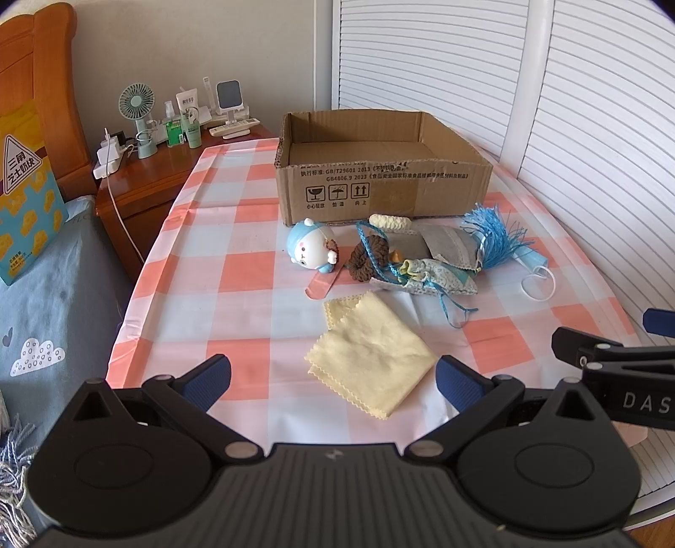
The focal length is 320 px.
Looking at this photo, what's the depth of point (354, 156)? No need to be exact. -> Around 47 cm.
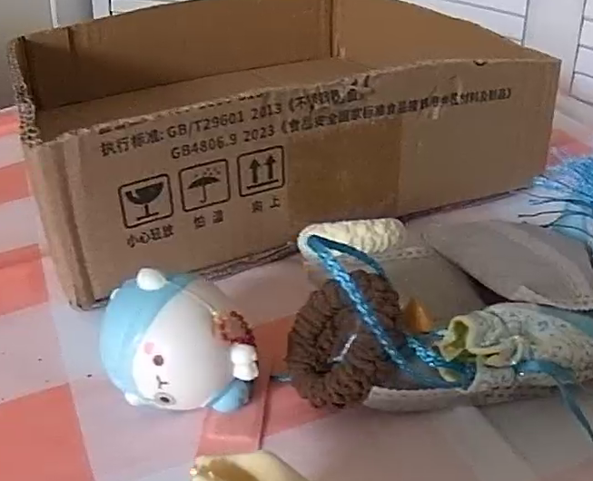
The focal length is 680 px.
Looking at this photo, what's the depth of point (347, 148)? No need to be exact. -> Around 28 cm.
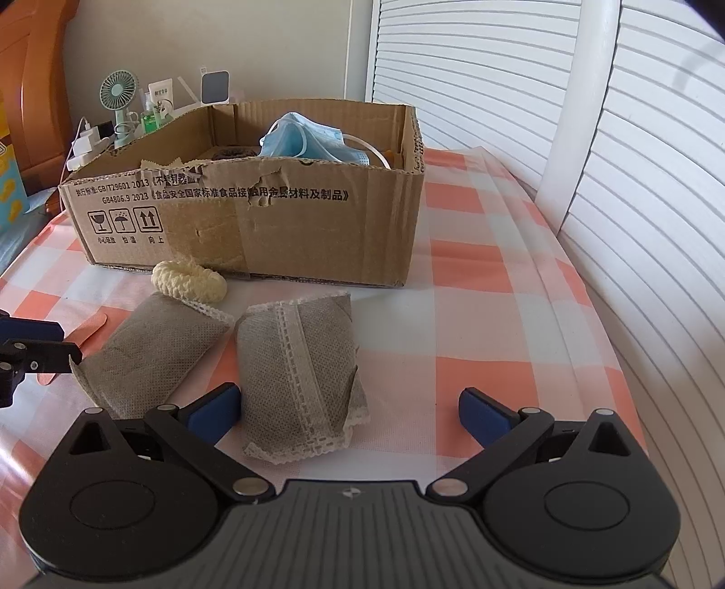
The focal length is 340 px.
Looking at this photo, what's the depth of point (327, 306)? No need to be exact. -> Around 17 cm.
